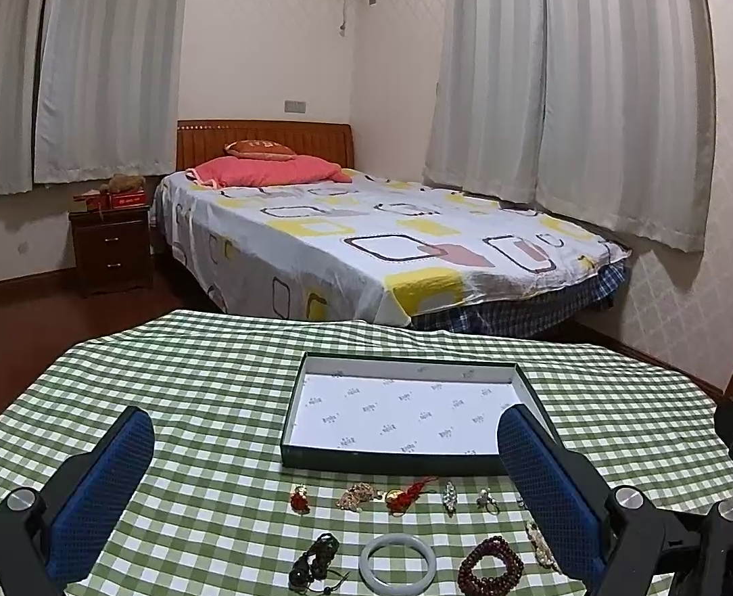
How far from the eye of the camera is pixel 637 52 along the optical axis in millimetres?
1343

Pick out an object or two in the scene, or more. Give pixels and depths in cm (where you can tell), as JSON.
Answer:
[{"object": "nightstand", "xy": [112, 250], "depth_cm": 199.6}, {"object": "red knot charm", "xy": [405, 495], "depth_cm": 40.2}, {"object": "black cord bracelet", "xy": [315, 559]}, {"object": "pale jade bangle", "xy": [398, 565]}, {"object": "shallow dark-rimmed box", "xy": [398, 460], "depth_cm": 42.9}, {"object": "bed", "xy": [361, 243], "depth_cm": 110.0}]

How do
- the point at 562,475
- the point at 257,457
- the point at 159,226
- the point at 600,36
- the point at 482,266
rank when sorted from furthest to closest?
the point at 159,226 > the point at 600,36 > the point at 482,266 > the point at 257,457 > the point at 562,475

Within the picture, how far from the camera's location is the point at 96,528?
0.225ft

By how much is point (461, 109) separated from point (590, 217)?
100.0 cm

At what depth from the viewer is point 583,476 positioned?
80mm

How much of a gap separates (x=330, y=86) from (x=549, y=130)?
1814mm

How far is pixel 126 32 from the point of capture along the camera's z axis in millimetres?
1808

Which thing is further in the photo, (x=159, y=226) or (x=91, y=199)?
(x=159, y=226)

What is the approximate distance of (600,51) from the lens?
1486mm

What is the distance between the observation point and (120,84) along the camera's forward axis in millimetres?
1919

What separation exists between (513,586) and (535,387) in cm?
38.0

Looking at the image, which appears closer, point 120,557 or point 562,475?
point 562,475

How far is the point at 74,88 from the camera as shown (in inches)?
67.53

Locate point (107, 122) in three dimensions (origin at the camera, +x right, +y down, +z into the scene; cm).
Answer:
(-151.0, -105.0, 196.0)

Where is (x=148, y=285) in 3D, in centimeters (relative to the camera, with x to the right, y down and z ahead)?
(-126.1, -7.0, 219.0)

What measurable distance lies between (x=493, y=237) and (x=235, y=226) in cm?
90.9

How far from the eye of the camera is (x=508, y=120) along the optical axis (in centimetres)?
197.8
